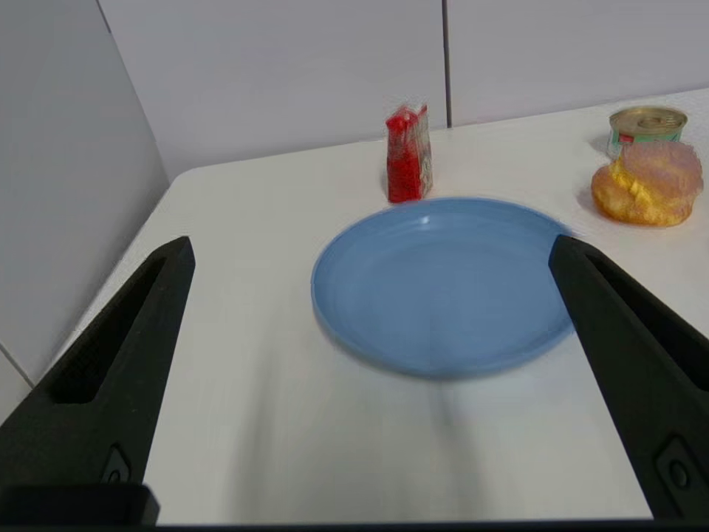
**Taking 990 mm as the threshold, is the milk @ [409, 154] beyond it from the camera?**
No.

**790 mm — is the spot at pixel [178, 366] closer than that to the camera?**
Yes.

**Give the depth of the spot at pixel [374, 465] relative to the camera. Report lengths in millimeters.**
254

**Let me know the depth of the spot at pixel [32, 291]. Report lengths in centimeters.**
37.3

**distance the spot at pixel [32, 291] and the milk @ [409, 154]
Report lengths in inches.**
13.5

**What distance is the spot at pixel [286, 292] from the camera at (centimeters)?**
39.2

